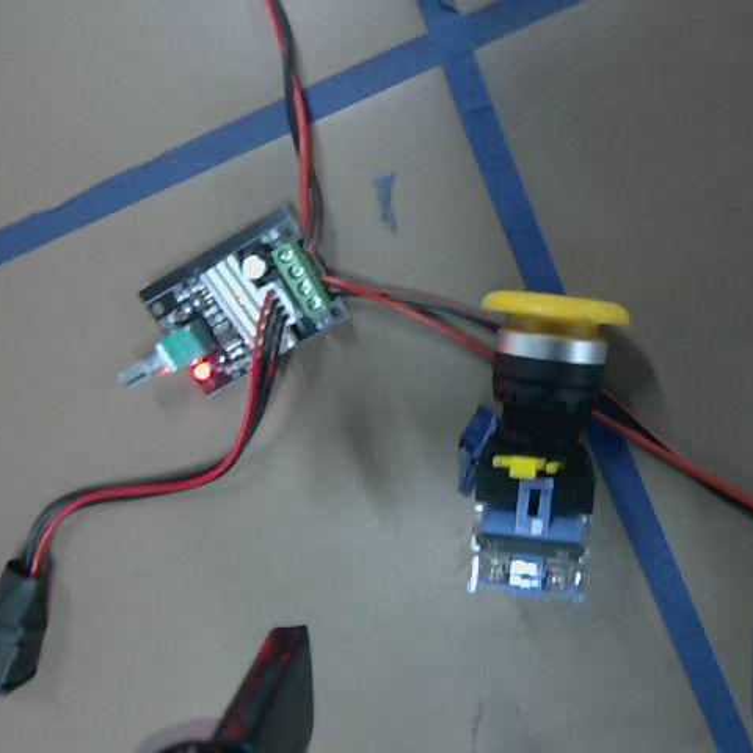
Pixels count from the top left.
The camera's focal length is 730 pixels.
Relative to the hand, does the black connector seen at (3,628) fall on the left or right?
Left.
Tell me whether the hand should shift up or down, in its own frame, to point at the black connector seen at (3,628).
Down.
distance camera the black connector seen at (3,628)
0.215 m.
